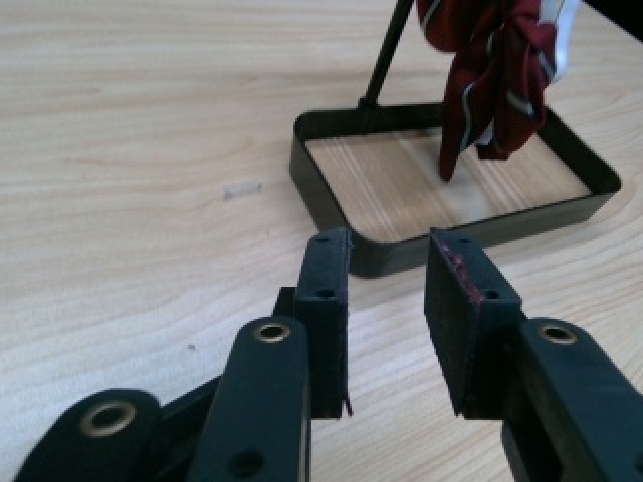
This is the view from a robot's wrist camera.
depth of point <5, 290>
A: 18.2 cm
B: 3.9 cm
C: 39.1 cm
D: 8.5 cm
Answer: A: 18.2 cm
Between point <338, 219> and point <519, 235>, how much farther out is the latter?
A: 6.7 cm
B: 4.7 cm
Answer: B: 4.7 cm
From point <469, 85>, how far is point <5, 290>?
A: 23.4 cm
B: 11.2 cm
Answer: A: 23.4 cm
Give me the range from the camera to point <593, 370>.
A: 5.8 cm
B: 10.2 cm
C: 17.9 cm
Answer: A: 5.8 cm
